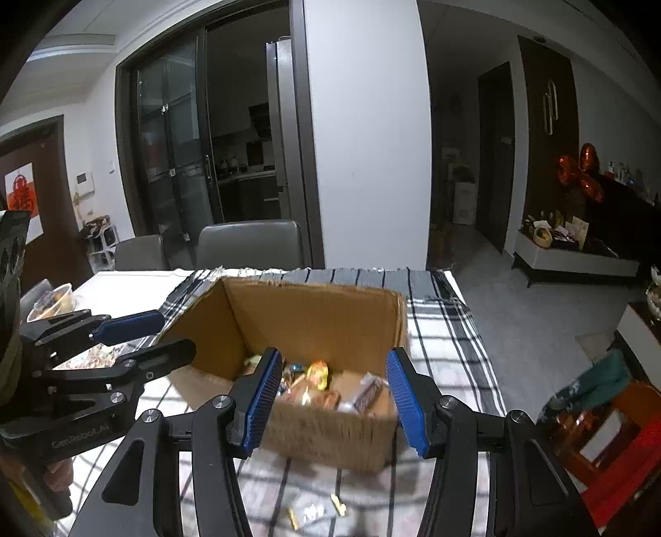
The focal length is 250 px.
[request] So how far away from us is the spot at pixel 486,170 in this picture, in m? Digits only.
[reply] 2.458
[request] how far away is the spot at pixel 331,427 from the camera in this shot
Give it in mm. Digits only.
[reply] 158
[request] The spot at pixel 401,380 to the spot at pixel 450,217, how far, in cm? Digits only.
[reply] 350.6
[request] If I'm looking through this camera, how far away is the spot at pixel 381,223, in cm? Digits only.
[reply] 132.7
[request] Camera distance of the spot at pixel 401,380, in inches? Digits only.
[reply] 3.8
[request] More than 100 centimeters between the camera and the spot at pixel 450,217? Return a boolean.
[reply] True
